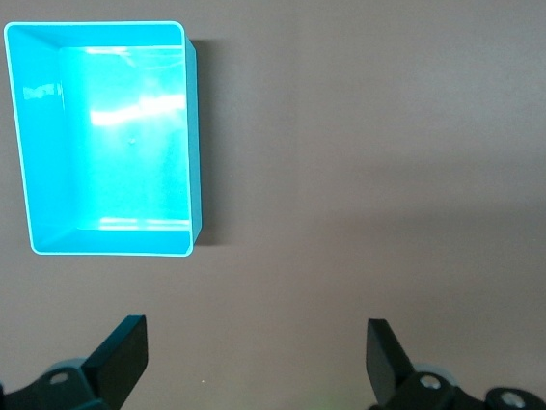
how far away is the spot at pixel [86, 148] from the camera in this shot
I need it in centimetres. No need to be exact. Answer in JSON. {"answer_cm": 62}
For the spot at pixel [25, 132] and the spot at pixel [280, 304], which is farther from the camera? Answer in JSON. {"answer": "spot at pixel [280, 304]"}
distance from camera to the spot at pixel [168, 368] (centimetres)? No need to be exact. Answer in JSON. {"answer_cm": 70}
Between the spot at pixel [280, 304] and the spot at pixel [86, 148], what's the distance (centimetres)? No need to be exact. Answer in JSON. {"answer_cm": 42}
Is the spot at pixel [498, 172] nearer than 100 centimetres to the camera or not? Answer in JSON. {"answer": true}
For this image, determine the depth of the spot at pixel [108, 78]. I need it in centimetres. No need to be exact. Answer in JSON. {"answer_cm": 59}
